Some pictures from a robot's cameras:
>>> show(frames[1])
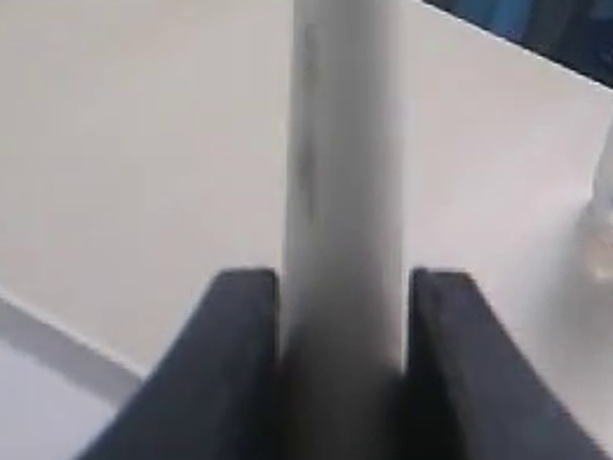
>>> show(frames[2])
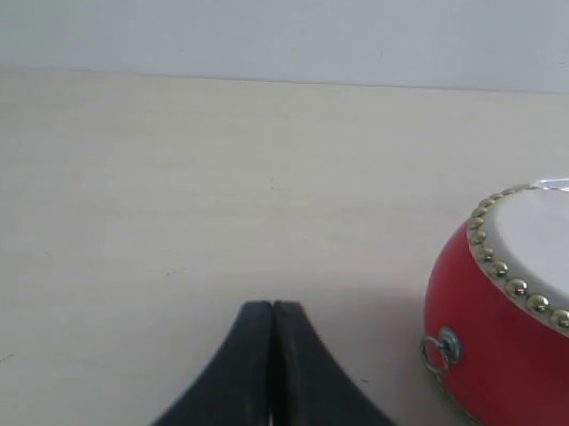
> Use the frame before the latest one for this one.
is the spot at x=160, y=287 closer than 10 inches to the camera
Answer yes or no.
No
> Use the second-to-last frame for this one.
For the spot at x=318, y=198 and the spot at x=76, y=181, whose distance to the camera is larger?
spot at x=76, y=181
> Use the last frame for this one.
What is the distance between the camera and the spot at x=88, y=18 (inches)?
23.2
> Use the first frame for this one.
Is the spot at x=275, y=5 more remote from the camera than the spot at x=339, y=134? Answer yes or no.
Yes
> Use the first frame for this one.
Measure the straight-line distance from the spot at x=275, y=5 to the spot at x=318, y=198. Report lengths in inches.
31.6
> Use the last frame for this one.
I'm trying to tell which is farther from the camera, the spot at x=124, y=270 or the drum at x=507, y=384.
spot at x=124, y=270
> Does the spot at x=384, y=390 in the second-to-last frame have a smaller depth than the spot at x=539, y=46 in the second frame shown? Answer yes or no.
Yes
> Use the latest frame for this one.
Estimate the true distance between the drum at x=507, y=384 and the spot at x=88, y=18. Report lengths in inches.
22.0
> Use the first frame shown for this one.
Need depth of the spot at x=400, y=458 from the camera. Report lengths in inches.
4.2
